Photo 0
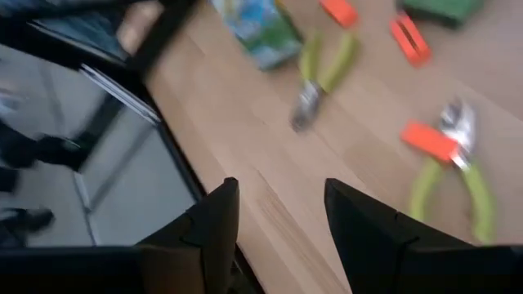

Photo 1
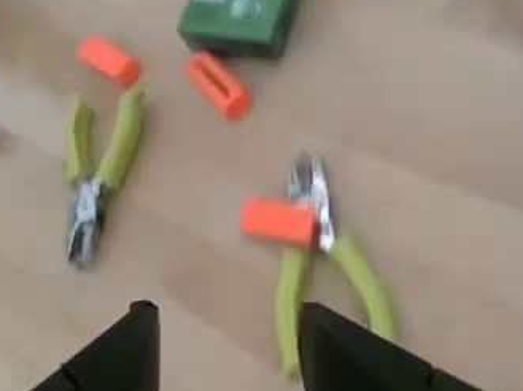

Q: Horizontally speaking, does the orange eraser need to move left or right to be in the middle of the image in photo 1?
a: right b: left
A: a
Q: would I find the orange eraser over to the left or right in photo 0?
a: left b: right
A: b
